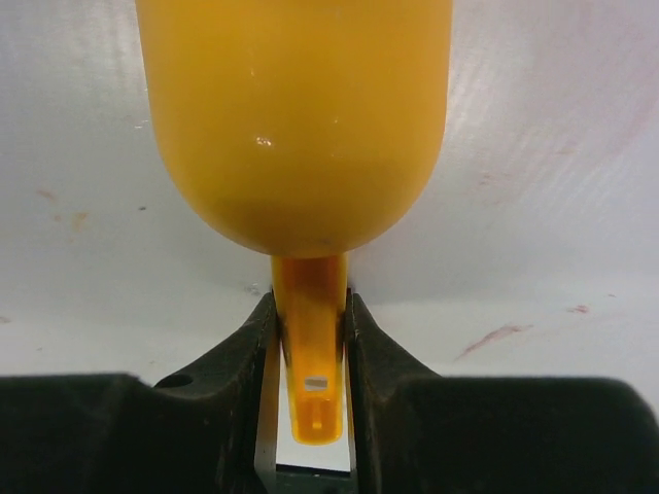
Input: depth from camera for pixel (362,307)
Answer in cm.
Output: approx. 12.7 cm
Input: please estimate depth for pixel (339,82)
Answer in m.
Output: approx. 0.070 m
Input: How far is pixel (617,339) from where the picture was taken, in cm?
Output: approx. 16.4 cm
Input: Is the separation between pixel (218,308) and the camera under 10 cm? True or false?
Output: false
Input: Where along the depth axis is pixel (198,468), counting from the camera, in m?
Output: approx. 0.053 m
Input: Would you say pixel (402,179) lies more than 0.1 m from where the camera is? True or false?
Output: false
